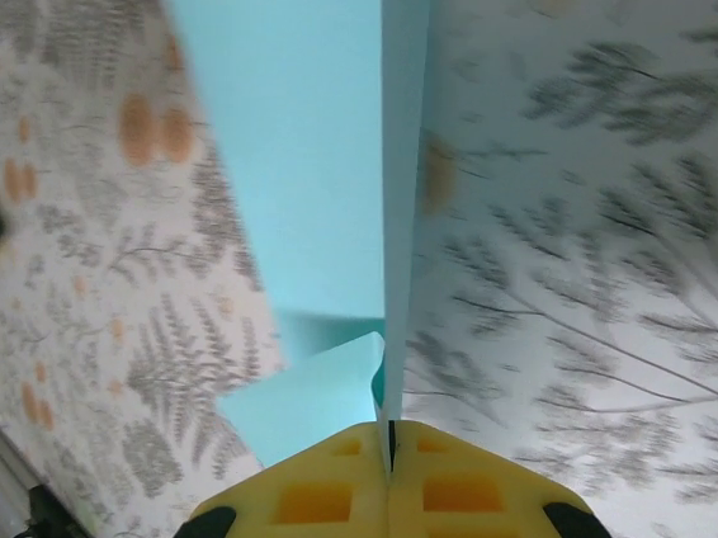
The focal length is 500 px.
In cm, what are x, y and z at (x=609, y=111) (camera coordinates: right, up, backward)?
(6.5, 4.1, -12.4)

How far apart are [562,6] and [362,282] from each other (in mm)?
108

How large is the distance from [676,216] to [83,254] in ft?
1.162

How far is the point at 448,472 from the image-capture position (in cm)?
7.1

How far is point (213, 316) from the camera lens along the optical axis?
0.835 feet

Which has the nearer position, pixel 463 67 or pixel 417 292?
pixel 463 67

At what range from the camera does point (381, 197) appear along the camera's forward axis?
0.574 feet

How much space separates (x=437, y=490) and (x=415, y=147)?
118mm

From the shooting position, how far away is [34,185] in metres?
0.390

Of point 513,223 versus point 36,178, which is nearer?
point 513,223

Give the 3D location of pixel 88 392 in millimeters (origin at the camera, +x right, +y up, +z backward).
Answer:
(-201, -92, -377)

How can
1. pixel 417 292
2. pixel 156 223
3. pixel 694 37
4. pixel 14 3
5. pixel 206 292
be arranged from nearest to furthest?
pixel 694 37 < pixel 417 292 < pixel 206 292 < pixel 156 223 < pixel 14 3

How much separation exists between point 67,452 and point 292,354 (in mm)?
320

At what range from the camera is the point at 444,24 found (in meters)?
0.150

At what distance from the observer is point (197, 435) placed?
28.2 centimetres

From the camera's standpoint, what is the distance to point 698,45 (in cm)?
11.0

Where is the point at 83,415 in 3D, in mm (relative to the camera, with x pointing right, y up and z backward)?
(-212, -113, -391)

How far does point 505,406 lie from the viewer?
156mm

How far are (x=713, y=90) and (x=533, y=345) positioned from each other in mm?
80

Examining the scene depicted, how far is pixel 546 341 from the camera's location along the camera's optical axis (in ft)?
0.472

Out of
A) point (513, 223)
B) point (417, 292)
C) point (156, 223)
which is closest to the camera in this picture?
point (513, 223)

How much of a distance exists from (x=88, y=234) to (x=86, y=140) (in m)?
0.062

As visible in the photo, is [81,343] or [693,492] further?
[81,343]
